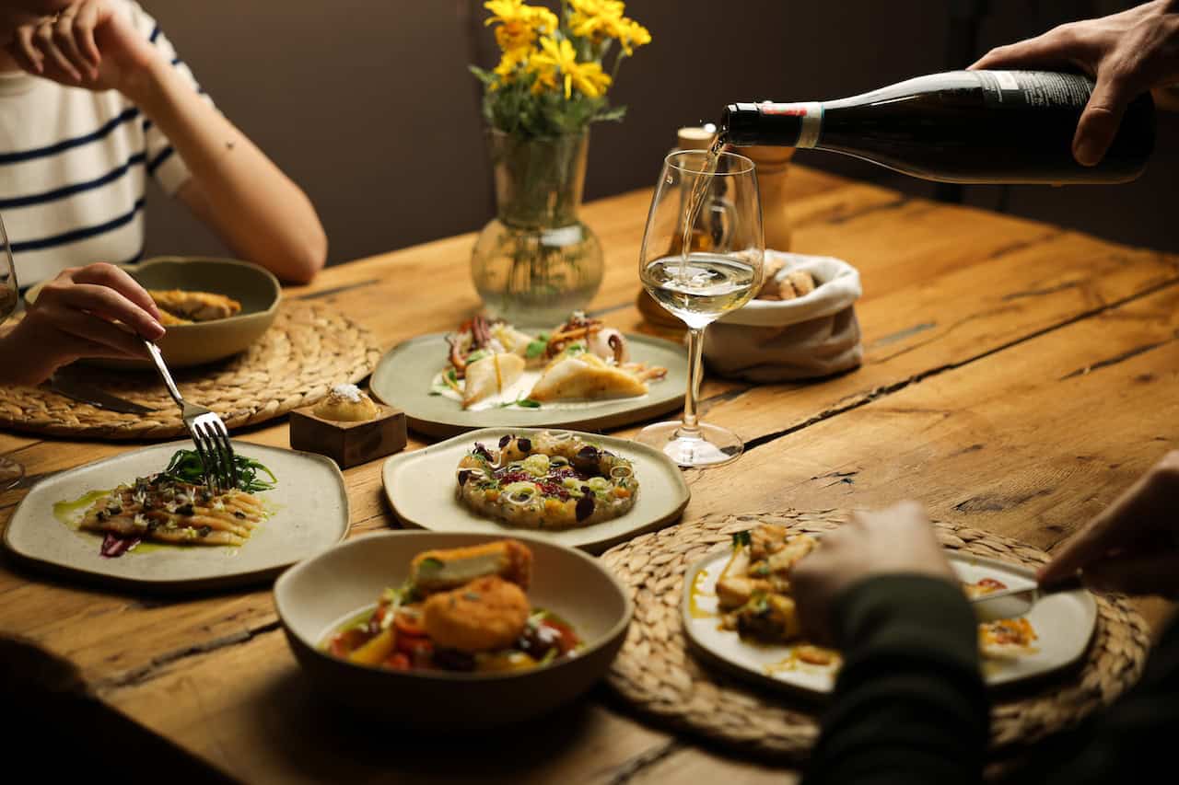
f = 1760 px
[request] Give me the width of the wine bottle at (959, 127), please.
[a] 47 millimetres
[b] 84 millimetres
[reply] b
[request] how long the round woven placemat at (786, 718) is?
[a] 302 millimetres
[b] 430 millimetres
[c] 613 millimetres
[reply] a
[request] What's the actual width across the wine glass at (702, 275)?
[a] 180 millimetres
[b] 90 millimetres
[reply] b
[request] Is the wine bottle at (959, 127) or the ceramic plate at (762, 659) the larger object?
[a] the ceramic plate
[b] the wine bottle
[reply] b
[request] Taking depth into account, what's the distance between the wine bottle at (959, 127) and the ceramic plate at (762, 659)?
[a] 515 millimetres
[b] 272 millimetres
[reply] a
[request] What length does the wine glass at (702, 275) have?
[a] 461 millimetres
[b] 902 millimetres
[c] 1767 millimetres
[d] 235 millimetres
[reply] d
